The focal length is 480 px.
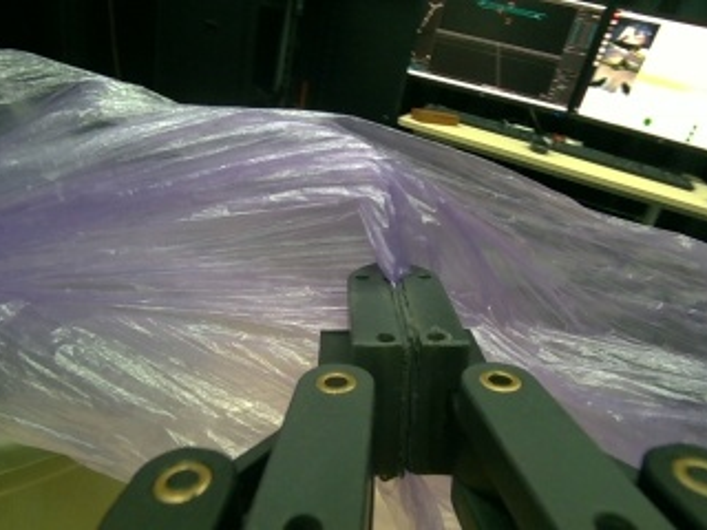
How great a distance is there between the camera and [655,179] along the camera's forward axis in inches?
58.36

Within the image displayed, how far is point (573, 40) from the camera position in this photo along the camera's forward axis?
5.307 feet

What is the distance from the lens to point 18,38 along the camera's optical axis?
3.938 ft

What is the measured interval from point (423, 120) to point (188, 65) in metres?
0.738

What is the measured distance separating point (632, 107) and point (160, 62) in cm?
155.4

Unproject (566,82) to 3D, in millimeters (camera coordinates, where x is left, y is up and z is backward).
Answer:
(-737, 631, -1662)

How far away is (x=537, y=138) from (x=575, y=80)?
253 mm

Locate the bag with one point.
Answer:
[213,241]

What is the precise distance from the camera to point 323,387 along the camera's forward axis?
69mm

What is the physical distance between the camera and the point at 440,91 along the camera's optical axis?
5.769ft

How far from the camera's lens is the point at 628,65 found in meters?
1.598

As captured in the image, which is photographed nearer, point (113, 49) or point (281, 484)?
point (281, 484)

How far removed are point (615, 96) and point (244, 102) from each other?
124.4cm

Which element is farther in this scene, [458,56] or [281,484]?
[458,56]

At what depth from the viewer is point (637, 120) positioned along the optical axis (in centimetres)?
164.2

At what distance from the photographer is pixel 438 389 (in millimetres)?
78

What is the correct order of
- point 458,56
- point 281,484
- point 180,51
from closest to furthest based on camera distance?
1. point 281,484
2. point 180,51
3. point 458,56

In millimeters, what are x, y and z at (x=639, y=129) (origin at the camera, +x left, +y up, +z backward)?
(-981, 466, -1648)
